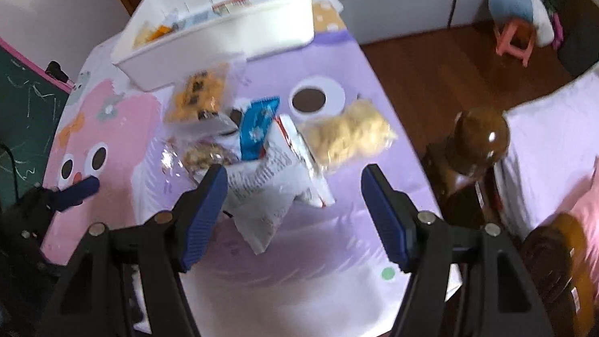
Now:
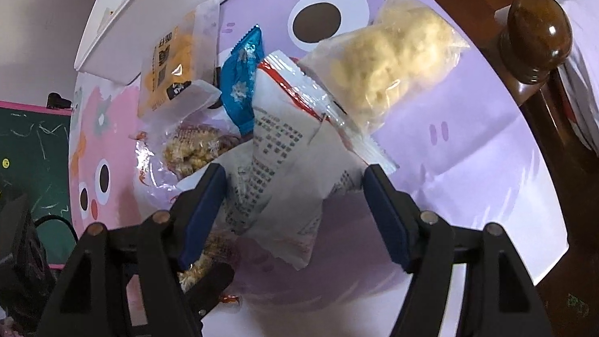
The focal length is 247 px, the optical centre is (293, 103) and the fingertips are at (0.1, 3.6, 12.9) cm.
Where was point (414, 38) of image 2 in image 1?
[363, 127]
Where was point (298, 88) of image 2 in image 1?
[292, 140]
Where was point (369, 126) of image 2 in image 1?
[326, 171]
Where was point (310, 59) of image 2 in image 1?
[300, 125]
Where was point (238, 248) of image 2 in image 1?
[215, 233]
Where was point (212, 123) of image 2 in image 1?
[222, 144]
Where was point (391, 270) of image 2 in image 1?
[323, 263]
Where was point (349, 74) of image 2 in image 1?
[321, 139]
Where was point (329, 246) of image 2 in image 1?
[282, 241]
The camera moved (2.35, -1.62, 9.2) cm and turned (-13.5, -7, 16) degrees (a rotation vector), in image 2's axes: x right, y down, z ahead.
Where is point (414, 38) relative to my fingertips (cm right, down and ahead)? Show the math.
In image 1: (363, 127)
Lens distortion: too large to triangulate
Estimated depth: about 11.5 cm
Right of the camera: about 6.3 cm
Down from the camera: about -3.4 cm
Offset = (right, down, depth) - fingertips = (6.3, -3.4, 11.5) - (0.1, 3.6, 12.9) = (6.2, -7.0, -1.4) cm
Between the fingers? no
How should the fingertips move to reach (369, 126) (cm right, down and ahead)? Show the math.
In image 1: (326, 171)
Lens distortion: too large to triangulate
Estimated depth: about 12.2 cm
Right of the camera: about 3.9 cm
Down from the camera: about 1.2 cm
Offset = (right, down, depth) - fingertips = (3.9, 1.2, 12.2) - (0.1, 3.6, 12.9) = (3.8, -2.4, -0.7) cm
Between the fingers? no
